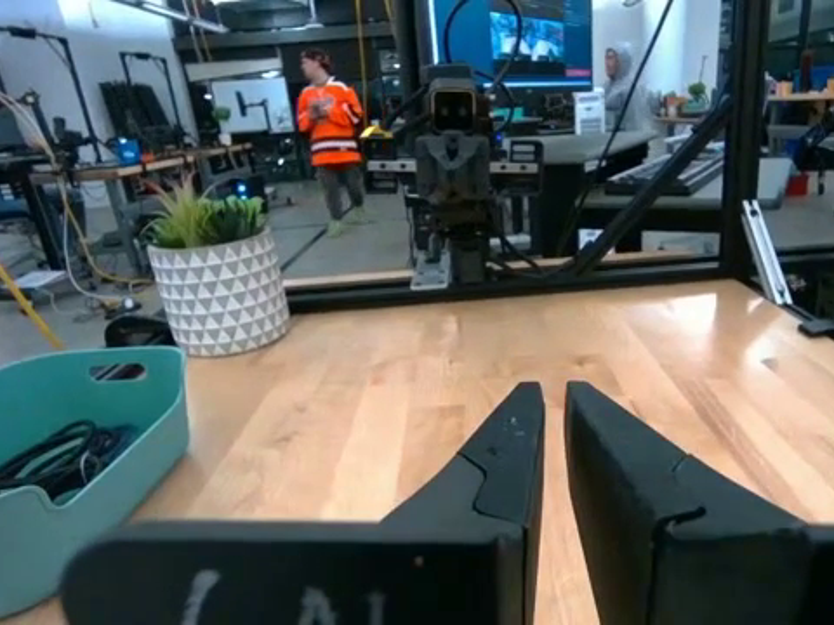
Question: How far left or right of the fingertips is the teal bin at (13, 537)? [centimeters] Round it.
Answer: 26 cm left

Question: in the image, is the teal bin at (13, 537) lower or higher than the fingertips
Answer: lower

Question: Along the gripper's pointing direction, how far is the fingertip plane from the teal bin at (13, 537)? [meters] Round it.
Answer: approximately 0.13 m

